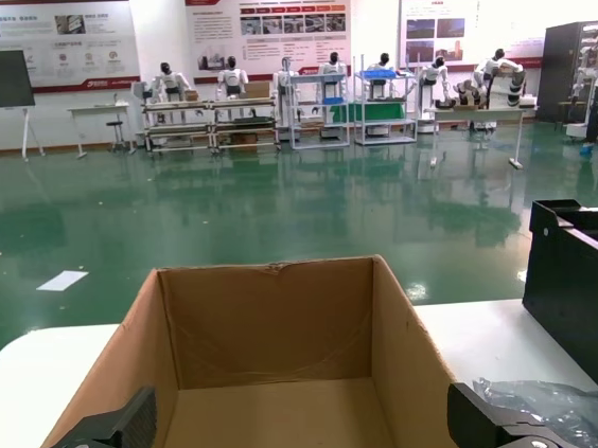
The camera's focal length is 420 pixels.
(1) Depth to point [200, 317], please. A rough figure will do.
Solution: Approximately 46cm
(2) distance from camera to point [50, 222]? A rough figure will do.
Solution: Approximately 366cm
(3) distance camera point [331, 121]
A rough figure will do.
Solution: Approximately 623cm
